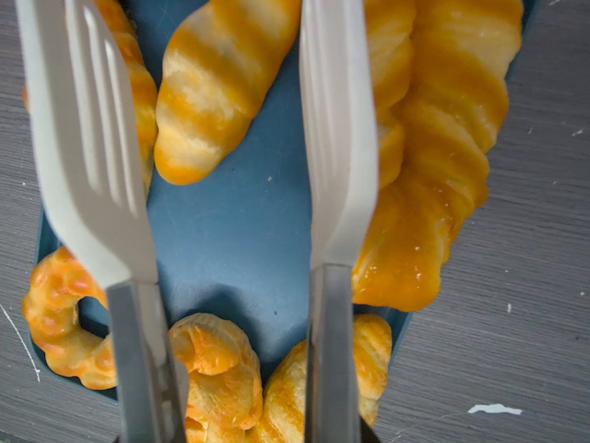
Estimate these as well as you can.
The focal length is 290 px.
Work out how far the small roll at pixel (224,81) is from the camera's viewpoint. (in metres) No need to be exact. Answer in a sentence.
The small roll at pixel (224,81) appears at a camera distance of 0.16 m.
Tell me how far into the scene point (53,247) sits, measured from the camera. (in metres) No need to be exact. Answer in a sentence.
From where the picture was taken, point (53,247) is about 0.20 m away.
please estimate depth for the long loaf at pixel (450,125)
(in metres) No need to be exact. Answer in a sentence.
Judging by eye, the long loaf at pixel (450,125) is 0.17 m from the camera.
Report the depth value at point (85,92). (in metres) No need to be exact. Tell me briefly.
In camera coordinates, point (85,92) has a depth of 0.06 m.
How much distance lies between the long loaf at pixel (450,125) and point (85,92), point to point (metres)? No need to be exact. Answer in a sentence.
Point (85,92) lies at a distance from the long loaf at pixel (450,125) of about 0.16 m.
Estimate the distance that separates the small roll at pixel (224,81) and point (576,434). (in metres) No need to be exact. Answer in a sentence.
Point (576,434) lies at a distance from the small roll at pixel (224,81) of about 0.32 m.
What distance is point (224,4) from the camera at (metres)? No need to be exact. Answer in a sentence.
In this image, the depth of point (224,4) is roughly 0.16 m.
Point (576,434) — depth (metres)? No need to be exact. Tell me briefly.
Along the camera's viewing axis, point (576,434) is 0.23 m out.
